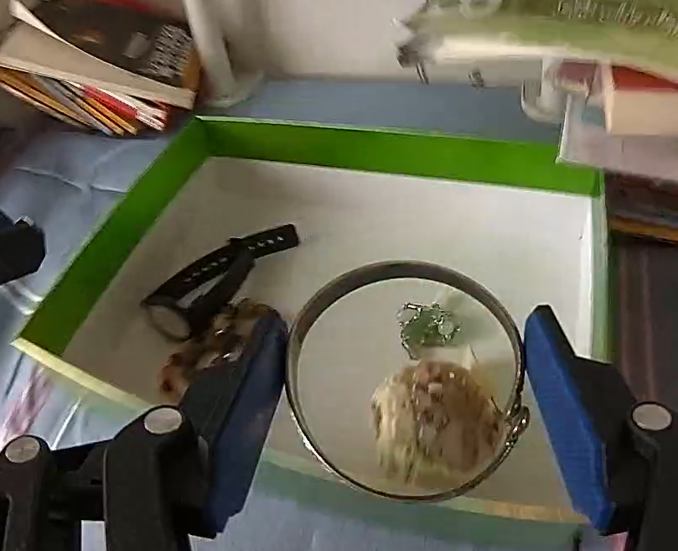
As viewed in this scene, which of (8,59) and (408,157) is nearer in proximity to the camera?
(408,157)

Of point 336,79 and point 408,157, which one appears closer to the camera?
point 408,157

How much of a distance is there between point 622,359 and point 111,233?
30.0 centimetres

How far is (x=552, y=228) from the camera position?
0.301 m

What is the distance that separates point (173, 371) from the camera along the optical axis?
0.291 metres

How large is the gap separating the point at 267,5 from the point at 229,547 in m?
0.500

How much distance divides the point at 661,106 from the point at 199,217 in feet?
0.985

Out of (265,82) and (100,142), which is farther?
(265,82)

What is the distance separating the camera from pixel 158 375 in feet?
0.956

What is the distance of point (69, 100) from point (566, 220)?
1.615ft

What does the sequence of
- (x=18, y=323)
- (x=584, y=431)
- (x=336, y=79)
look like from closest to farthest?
(x=584, y=431) → (x=18, y=323) → (x=336, y=79)

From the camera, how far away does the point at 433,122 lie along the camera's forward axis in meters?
0.446

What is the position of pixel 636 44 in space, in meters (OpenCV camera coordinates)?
(0.122, -0.093, 0.171)

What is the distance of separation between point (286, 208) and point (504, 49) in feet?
0.657

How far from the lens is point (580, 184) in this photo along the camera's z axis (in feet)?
0.901

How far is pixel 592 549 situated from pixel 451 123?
366mm

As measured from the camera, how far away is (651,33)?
0.172 meters

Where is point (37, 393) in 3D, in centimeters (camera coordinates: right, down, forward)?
(-20.2, 8.6, 29.8)

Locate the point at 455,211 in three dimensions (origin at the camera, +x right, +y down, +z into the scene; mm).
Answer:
(73, -40, 319)

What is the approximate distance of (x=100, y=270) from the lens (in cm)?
28.8

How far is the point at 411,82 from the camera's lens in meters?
0.507

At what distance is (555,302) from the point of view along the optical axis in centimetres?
27.8

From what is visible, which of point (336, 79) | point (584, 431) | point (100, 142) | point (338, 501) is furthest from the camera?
point (336, 79)
